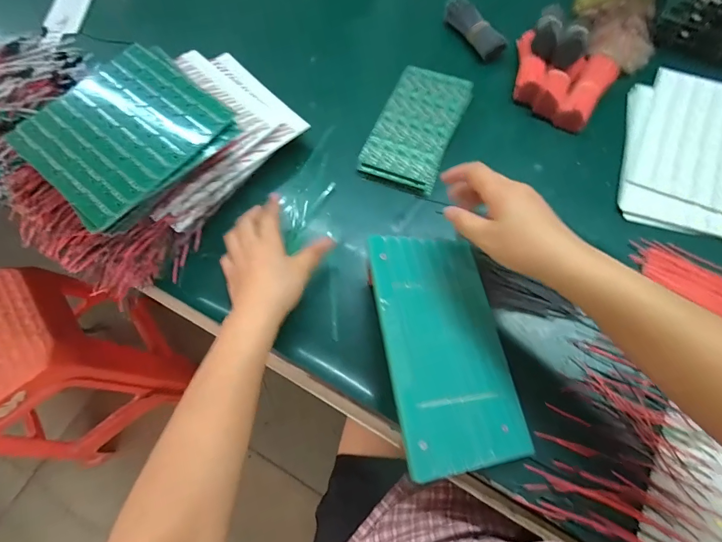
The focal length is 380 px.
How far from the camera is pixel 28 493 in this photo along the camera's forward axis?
3.932ft

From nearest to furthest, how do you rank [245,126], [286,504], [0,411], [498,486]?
[498,486], [245,126], [0,411], [286,504]

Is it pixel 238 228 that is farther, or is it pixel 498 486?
pixel 238 228

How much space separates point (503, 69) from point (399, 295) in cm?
43.1

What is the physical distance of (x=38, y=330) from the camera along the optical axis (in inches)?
31.07

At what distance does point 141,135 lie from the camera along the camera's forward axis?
44.1 centimetres

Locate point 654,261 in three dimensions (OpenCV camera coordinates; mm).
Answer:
(355, -12, 455)

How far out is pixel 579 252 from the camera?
0.297 metres

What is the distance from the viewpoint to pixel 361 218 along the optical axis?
50.5 centimetres

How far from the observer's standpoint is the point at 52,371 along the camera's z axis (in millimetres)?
765

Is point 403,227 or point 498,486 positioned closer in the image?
point 498,486

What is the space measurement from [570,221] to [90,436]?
4.346 feet

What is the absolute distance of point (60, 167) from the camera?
1.406 ft

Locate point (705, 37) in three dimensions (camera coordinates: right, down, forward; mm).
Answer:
(497, -336, 543)

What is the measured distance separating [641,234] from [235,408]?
0.506 m

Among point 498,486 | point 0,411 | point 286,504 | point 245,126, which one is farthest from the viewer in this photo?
point 286,504

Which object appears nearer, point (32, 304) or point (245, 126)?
point (245, 126)

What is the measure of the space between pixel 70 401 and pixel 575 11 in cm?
159.3

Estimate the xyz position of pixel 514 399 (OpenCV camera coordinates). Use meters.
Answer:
(0.158, 0.133, 0.388)

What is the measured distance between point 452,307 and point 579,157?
0.296m

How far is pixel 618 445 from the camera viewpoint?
0.385m

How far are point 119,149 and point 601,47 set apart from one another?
2.188 ft

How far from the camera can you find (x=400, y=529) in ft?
1.459
